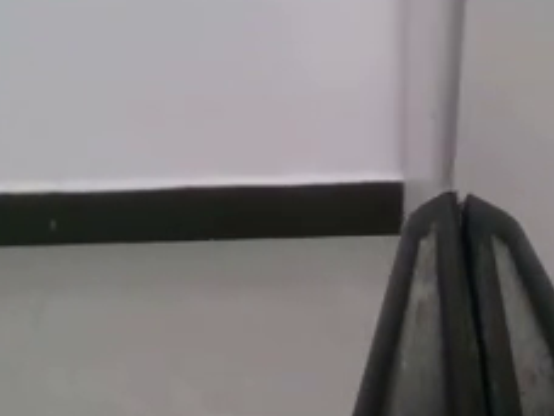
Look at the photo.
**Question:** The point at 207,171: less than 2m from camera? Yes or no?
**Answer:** yes

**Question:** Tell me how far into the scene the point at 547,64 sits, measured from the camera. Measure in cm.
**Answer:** Somewhere near 38.3cm.

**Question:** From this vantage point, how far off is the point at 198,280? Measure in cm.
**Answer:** It's roughly 71.9cm from the lens.

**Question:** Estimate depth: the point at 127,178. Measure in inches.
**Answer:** 28.3in, roughly.

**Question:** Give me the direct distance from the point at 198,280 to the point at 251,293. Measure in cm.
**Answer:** I'd say 5.0cm.

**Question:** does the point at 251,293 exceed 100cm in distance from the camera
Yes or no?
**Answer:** no

